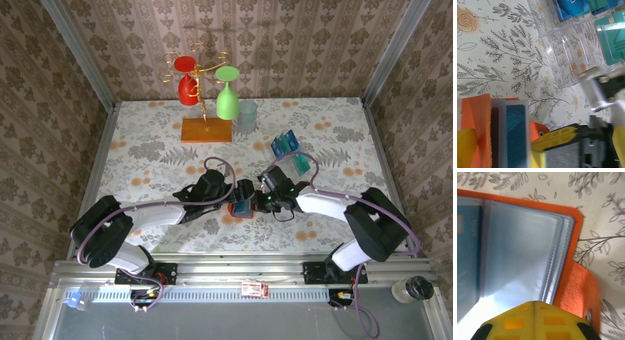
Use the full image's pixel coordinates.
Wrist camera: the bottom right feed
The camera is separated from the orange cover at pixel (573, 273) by 87 millimeters.
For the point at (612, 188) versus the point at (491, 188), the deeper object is the point at (491, 188).
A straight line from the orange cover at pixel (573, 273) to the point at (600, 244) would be 24 millimeters long.
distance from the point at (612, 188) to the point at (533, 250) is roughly 57 millimeters
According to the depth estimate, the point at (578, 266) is 85 millimeters from the camera.
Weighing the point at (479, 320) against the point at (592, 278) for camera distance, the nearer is the point at (592, 278).
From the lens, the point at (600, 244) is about 77 millimeters away.
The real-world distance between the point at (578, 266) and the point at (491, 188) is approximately 90 millimeters.
